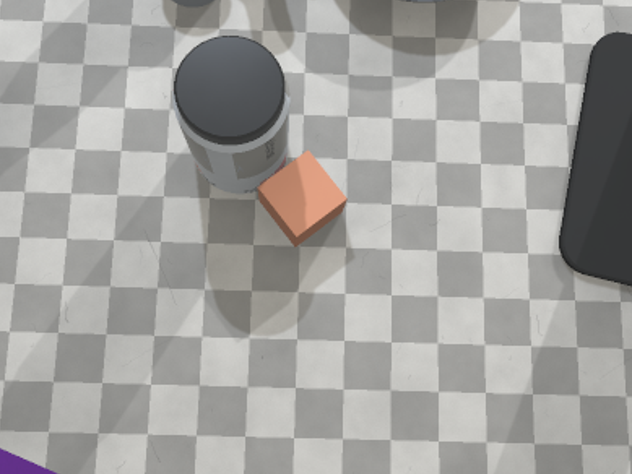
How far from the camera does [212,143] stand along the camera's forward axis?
0.490m

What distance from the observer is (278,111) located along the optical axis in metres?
0.480

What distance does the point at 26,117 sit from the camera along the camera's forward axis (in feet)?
2.026

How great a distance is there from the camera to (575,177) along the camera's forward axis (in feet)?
2.036

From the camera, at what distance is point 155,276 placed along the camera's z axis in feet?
1.967

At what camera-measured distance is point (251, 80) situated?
0.481 m
